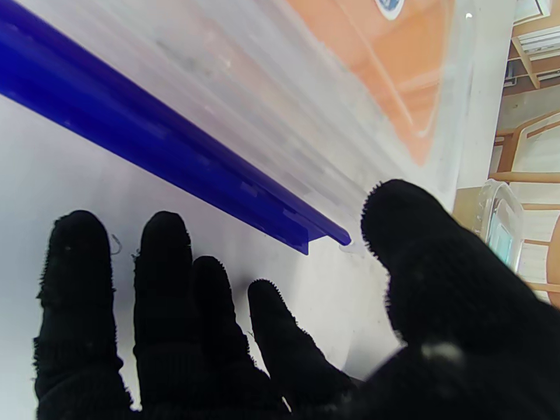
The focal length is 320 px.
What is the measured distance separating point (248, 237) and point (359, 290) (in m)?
0.119

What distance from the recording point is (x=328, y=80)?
8.46 inches

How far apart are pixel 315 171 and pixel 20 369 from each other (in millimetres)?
173

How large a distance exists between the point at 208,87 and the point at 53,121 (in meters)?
0.068

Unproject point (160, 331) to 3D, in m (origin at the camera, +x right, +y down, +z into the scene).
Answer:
(-0.034, 0.035, 0.089)

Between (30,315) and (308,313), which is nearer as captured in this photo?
(30,315)

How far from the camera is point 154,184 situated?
0.447 feet

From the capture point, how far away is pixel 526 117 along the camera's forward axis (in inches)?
22.92

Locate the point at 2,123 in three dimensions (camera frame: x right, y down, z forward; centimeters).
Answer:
(-9.2, -2.9, 10.1)

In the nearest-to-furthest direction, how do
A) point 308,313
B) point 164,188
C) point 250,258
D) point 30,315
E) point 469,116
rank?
point 30,315 < point 164,188 < point 250,258 < point 308,313 < point 469,116

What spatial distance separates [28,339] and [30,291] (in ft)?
0.055

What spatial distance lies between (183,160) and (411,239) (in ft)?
0.353

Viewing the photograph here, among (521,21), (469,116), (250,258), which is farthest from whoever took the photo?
(521,21)

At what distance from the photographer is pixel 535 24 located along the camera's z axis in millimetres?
597

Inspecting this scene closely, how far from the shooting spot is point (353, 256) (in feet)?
0.788

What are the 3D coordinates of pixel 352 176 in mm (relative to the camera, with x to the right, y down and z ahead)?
(52, -24, 236)

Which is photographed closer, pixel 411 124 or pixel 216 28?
pixel 216 28

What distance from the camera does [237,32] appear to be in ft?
0.537

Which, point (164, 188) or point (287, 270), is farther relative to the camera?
point (287, 270)

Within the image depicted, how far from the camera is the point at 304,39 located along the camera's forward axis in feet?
0.647

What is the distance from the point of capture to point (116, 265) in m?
0.126

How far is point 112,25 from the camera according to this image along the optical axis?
123 millimetres
